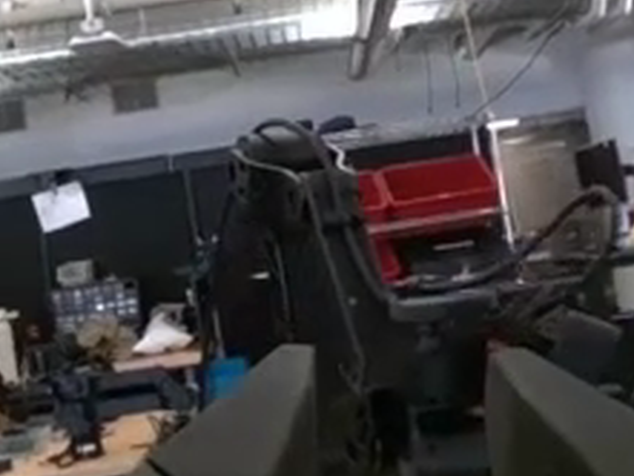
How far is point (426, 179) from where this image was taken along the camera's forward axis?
472.9 centimetres

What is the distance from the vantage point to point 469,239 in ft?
15.353

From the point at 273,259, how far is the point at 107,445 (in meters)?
1.596

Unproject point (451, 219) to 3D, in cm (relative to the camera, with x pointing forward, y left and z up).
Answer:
(463.7, -67.3, 9.2)

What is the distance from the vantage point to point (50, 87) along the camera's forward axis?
5.135m

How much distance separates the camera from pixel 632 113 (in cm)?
493.9

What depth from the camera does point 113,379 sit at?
2252 mm

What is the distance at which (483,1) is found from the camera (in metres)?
4.952

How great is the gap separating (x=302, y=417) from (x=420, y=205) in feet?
15.189

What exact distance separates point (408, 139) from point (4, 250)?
85.54 inches

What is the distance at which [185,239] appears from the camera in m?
4.800

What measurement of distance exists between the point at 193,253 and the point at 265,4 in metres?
1.371

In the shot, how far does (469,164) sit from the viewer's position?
473.8cm

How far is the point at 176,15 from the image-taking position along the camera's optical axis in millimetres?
4915

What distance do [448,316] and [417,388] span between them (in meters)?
0.046

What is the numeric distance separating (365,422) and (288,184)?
186 mm

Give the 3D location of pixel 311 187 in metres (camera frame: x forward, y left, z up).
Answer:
(0.681, 0.004, 0.037)

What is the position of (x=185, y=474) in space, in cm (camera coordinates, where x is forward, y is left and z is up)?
(7.4, 1.0, -1.9)
